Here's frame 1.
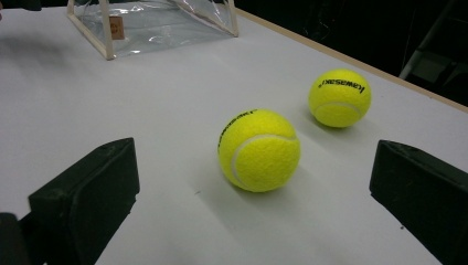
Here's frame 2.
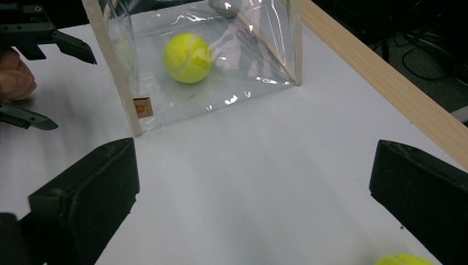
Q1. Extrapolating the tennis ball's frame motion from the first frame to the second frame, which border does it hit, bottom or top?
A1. top

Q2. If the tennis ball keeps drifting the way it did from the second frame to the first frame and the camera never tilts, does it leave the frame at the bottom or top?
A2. bottom

